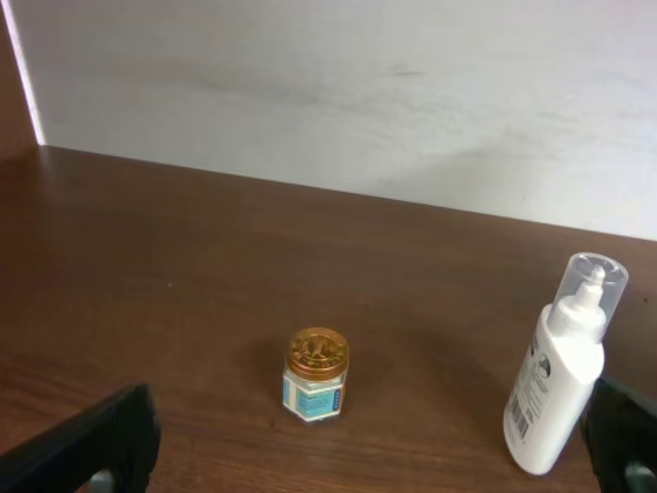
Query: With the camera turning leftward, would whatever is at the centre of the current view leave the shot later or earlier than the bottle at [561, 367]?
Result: later
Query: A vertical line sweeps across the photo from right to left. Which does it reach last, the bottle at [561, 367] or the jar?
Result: the jar
